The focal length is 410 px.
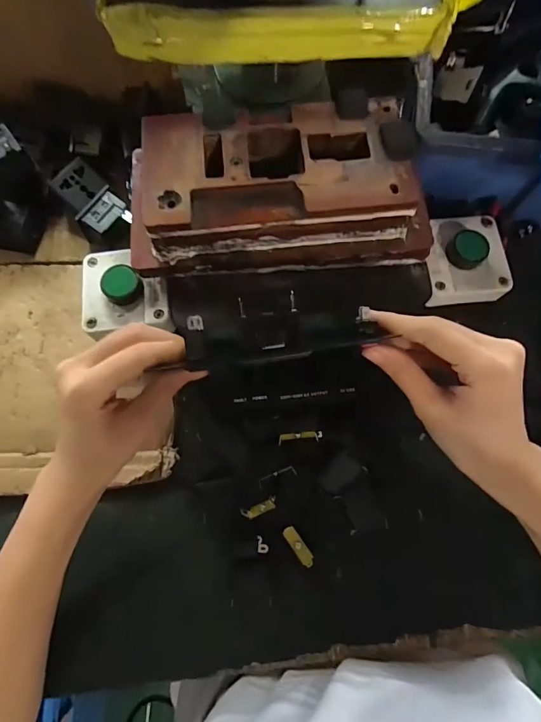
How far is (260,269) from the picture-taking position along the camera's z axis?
301mm

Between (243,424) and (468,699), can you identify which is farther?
(243,424)

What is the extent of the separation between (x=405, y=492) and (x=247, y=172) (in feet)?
0.857

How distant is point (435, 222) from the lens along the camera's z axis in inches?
12.95

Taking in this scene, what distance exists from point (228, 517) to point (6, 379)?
22.1 cm

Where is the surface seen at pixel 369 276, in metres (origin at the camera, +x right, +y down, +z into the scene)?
(0.073, -0.062, 0.301)

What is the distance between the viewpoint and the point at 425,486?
0.318 metres

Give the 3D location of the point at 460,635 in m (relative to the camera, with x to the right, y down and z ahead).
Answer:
(0.140, 0.203, 0.301)

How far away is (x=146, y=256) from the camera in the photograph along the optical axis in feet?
0.952

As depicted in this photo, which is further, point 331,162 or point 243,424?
point 243,424

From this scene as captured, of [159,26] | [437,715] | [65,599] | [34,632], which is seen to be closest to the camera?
[159,26]

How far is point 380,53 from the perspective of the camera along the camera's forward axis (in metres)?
0.179

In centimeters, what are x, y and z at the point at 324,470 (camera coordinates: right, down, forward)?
(4.2, 8.5, 31.5)

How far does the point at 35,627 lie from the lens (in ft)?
0.842

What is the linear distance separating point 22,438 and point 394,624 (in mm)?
324

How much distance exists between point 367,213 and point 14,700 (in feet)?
1.233

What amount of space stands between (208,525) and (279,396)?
0.112 meters

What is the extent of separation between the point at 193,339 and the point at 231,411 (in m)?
0.107

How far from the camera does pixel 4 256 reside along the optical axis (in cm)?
37.4

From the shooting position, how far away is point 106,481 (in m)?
0.256

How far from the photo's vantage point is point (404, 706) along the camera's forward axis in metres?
0.210

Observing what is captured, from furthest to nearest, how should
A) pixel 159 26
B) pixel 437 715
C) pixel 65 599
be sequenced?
pixel 65 599 > pixel 437 715 > pixel 159 26
